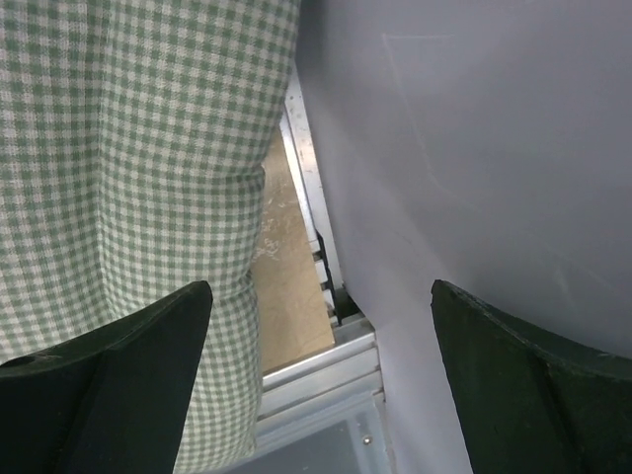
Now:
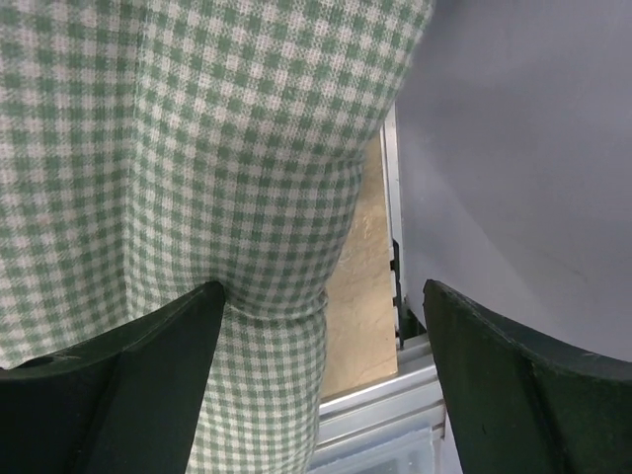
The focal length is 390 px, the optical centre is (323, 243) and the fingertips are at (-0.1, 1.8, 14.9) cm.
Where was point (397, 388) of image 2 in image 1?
[337, 356]
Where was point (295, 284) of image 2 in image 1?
[221, 265]
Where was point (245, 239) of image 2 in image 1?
[180, 231]
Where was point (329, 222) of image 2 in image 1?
[238, 218]
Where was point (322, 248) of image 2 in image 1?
[236, 237]
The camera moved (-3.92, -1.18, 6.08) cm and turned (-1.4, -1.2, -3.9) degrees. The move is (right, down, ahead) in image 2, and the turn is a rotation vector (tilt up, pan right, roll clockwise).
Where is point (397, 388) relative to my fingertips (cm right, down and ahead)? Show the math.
In image 1: (337, 356)
Lens distortion: small
With the camera's turn undone = (337, 356) rotated by (1.4, 1.2, 3.9) degrees = (338, 347)
Disparity in x = 338 - 397 = -59 px
Pixels from centre = 338 - 323 = 15 px
Depth = (focal length * move right - pixels from centre * move ahead) / disparity = (390 * (-3.92) - 15 * 6.08) / (-59) = (-1528.8 - 91.2) / (-59) = -1620 / (-59) = 27.5 cm
Right of the camera = (x - centre x) * depth / focal length = (397 - 323) * 27.5 / 390 = 5.2 cm
Down from the camera = (y - centre y) * depth / focal length = (388 - 243) * 27.5 / 390 = 10.2 cm
Offset = (right, down, depth) - fingertips = (5.2, 10.2, 27.5) - (-0.1, 1.8, 14.9) = (5.3, 8.4, 12.6) cm
If I closed now, would that point be between the fingertips? no
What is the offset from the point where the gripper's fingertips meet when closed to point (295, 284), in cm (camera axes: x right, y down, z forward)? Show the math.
In image 1: (221, 265)
Lens distortion: small
With the camera's turn undone = (221, 265) rotated by (1.4, 1.2, 3.9) degrees = (229, 249)
Disparity in x = 229 - 295 = -66 px
Pixels from centre = 229 - 323 = -94 px
Depth = (focal length * move right - pixels from centre * move ahead) / disparity = (390 * (-3.92) - (-94) * 6.08) / (-66) = (-1528.8 - (-571.52)) / (-66) = -957.28 / (-66) = 14.5 cm
Right of the camera = (x - centre x) * depth / focal length = (295 - 323) * 14.5 / 390 = -1.0 cm
Down from the camera = (y - centre y) * depth / focal length = (284 - 243) * 14.5 / 390 = 1.5 cm
Offset = (right, down, depth) - fingertips = (-1.0, 1.5, 14.5) - (-0.1, 1.8, 14.9) = (-0.9, -0.3, -0.4) cm
If I closed now, would that point be between the fingertips? yes
